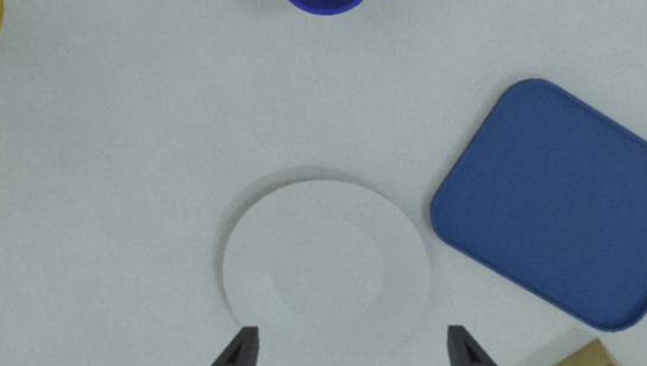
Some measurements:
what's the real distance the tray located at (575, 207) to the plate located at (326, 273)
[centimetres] 19.8 cm
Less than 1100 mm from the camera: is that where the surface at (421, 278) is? Yes
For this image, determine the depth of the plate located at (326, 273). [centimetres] 55.7 cm
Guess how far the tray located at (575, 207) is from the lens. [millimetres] 526 mm
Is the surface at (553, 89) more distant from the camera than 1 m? No
